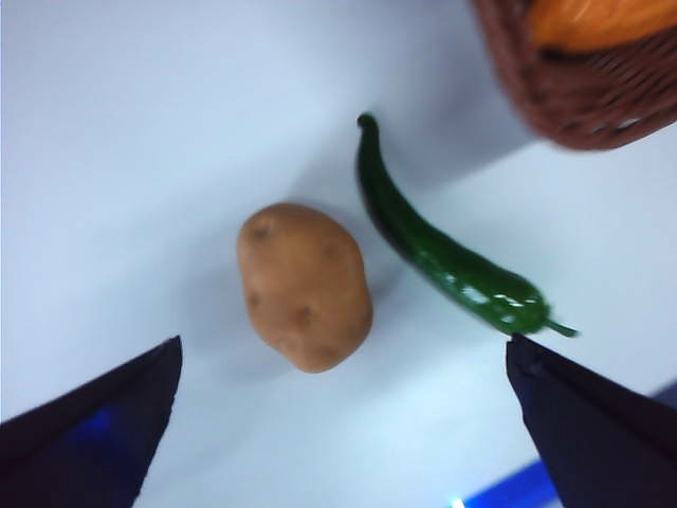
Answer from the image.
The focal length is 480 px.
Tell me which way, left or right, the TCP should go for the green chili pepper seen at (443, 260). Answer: right
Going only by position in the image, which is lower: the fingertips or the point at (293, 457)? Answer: the point at (293, 457)
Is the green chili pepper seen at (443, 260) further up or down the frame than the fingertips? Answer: up
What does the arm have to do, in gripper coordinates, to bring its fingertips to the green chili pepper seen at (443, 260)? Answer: right: 5.1 cm / down: 2.0 cm / forward: 12.2 cm
